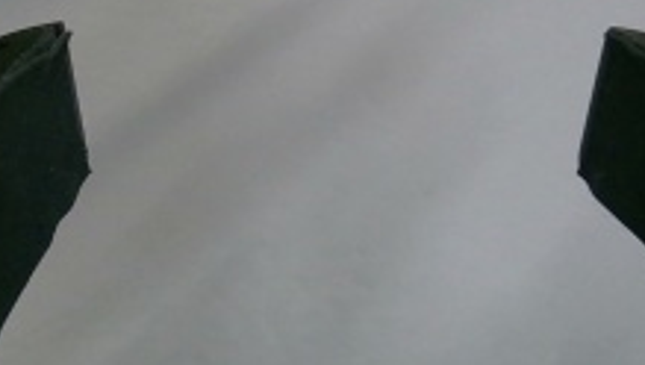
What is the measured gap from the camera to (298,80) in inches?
7.13

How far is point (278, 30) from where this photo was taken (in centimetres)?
18.6

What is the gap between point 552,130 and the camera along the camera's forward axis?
180mm

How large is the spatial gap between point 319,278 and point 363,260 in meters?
0.012

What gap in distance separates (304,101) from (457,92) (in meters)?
0.044

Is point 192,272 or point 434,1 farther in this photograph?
point 434,1

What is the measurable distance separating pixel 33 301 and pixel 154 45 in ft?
0.253

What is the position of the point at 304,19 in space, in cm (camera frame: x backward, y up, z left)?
(-18.7, 4.9, 0.5)

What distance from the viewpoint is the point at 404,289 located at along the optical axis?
166 mm

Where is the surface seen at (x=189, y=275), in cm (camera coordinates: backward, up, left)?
(-16.4, -2.3, 3.4)

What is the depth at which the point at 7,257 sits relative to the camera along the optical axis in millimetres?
77

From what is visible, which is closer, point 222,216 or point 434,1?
point 222,216

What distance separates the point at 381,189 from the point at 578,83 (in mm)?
66

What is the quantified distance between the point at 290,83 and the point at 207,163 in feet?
0.107

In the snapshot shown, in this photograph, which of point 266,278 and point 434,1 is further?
point 434,1

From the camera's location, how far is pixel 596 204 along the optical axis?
175mm

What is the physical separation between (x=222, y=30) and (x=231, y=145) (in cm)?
3.7

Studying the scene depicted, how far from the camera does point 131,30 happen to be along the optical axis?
184 mm

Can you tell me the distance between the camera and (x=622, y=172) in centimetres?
9.5

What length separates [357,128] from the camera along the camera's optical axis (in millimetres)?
177

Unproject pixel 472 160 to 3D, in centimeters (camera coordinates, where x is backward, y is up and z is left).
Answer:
(-17.6, 0.6, -4.1)
